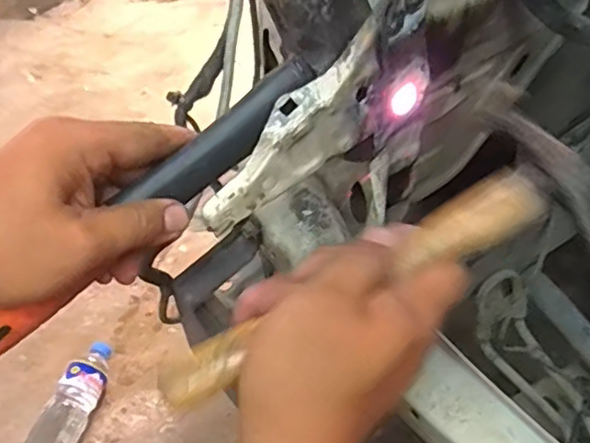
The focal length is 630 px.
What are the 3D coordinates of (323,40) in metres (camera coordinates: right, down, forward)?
(0.015, -0.095, 0.345)

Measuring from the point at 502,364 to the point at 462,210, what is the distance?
0.394 meters

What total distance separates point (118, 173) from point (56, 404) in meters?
0.637

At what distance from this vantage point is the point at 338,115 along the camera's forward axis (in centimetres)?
35.7

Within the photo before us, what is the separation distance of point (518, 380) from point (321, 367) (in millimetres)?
452

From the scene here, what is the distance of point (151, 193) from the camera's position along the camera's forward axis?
355mm

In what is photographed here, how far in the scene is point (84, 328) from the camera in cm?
102.4

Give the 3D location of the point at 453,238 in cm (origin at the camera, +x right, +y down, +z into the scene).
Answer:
(8.0, 0.9, 31.4)

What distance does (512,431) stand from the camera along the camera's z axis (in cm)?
36.5

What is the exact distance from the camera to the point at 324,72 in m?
0.353

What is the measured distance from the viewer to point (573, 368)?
695 mm

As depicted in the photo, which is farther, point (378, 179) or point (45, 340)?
point (45, 340)

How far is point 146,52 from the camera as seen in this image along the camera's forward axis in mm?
1510

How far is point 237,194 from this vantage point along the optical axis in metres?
0.344

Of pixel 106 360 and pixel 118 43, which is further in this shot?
pixel 118 43

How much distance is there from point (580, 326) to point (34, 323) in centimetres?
54.7

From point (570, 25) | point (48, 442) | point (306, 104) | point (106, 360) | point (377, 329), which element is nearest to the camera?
point (377, 329)

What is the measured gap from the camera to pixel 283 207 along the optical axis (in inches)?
19.59

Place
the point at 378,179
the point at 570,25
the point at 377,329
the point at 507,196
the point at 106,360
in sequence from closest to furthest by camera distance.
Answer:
the point at 377,329 < the point at 507,196 < the point at 378,179 < the point at 570,25 < the point at 106,360

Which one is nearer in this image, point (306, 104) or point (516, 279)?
point (306, 104)

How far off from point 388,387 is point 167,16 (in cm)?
150.8

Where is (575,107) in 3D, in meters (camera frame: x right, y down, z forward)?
(0.296, -0.118, 0.666)

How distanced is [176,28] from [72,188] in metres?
1.343
